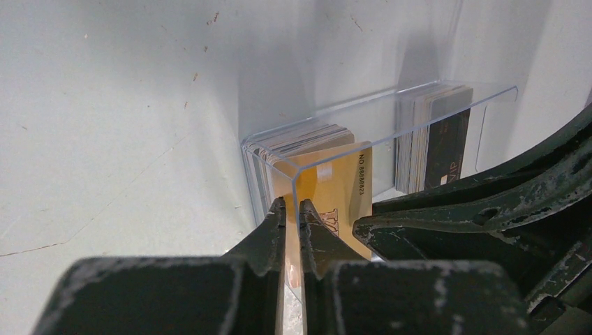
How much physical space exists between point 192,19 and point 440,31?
20.0 cm

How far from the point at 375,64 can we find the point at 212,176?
0.453 ft

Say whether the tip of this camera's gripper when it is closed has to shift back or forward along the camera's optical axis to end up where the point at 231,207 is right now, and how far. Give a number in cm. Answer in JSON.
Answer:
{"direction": "forward", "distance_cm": 3.9}

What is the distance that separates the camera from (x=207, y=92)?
15.8 cm

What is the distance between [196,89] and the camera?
0.155 m

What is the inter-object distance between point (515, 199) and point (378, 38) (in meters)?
0.148

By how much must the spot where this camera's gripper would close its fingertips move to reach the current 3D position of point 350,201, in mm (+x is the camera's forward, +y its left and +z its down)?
(16, -30, -1)

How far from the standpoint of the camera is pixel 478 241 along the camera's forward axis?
0.117 metres

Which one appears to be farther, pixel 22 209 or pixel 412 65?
pixel 412 65

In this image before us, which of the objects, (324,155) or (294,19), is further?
(294,19)

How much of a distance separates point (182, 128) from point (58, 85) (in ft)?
0.174

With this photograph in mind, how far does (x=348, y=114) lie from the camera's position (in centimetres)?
21.6

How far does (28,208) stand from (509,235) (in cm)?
19.8

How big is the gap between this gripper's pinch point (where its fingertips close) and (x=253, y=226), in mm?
63

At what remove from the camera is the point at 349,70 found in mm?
205

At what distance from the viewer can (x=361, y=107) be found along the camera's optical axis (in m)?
0.222

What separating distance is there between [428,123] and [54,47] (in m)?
0.217

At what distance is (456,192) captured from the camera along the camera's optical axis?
0.138 meters

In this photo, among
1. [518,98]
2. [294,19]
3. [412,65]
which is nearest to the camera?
[294,19]

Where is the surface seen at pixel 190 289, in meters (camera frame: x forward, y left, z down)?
(0.032, 0.011, 0.013)

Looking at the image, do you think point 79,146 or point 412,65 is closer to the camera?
point 79,146

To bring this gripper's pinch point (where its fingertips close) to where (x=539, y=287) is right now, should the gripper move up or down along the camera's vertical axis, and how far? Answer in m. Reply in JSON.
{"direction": "down", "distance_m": 0.021}

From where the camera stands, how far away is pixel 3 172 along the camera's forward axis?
12.4cm

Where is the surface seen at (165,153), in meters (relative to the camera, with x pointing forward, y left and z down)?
(0.156, 0.069, -0.007)

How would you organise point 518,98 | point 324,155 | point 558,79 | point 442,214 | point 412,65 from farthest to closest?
point 558,79 > point 518,98 > point 412,65 > point 324,155 > point 442,214

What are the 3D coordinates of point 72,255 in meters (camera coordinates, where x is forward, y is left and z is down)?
(0.147, 0.112, 0.043)

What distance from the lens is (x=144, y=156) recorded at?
15.1cm
